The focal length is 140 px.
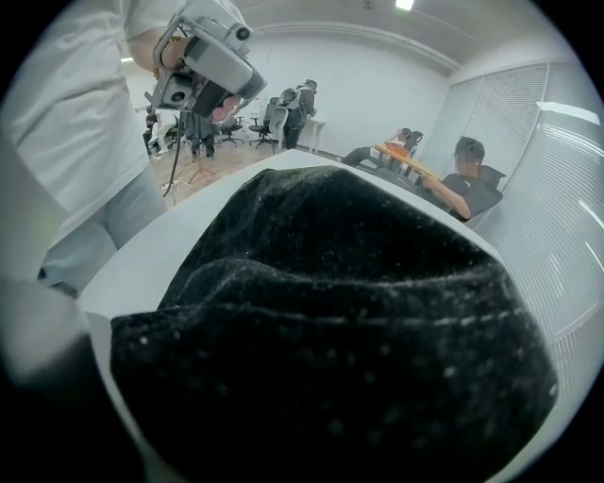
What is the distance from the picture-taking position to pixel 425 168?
46.07 inches

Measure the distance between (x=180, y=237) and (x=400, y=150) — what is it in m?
1.88

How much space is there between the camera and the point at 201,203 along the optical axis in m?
0.21

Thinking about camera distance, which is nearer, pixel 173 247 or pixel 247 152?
pixel 173 247

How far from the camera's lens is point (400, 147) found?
48.40 inches

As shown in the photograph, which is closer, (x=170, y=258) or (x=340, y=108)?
(x=170, y=258)

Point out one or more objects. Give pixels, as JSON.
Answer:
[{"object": "bag", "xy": [359, 310]}]

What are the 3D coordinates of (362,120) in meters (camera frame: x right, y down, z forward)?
(1.203, -2.323, 2.285)

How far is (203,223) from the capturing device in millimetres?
181

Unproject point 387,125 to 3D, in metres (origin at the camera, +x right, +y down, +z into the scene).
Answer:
(1.655, -2.161, 2.153)

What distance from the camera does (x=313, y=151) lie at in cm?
306.9

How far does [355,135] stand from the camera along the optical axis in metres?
2.53

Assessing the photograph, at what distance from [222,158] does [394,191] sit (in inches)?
106.77

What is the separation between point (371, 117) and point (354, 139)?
0.57 metres

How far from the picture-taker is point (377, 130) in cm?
228.7

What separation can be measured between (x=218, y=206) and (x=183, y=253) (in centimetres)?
9.7

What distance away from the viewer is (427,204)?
0.38m
